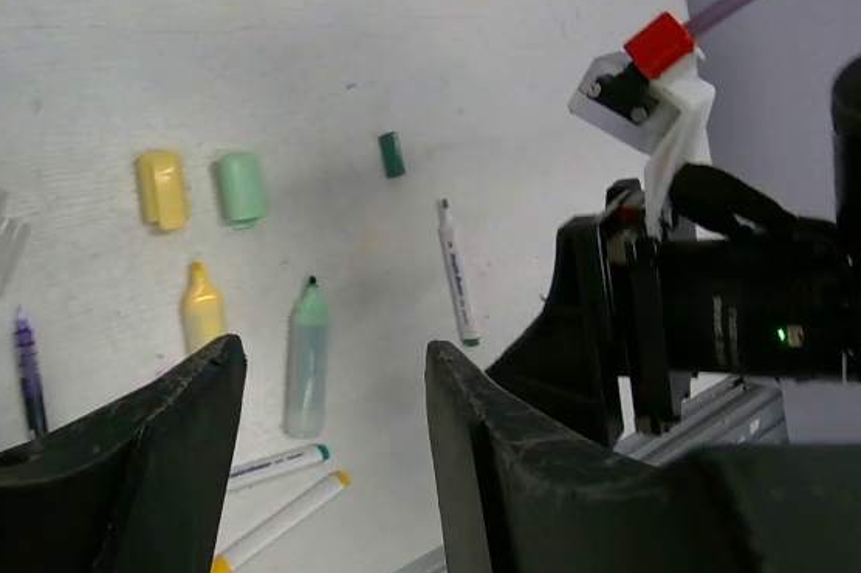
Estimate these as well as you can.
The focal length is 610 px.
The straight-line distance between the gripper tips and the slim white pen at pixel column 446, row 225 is 317 mm.
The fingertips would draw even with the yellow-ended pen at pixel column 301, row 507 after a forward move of 55 mm.
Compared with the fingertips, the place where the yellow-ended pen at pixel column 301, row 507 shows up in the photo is lower.
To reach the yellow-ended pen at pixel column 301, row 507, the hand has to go left.
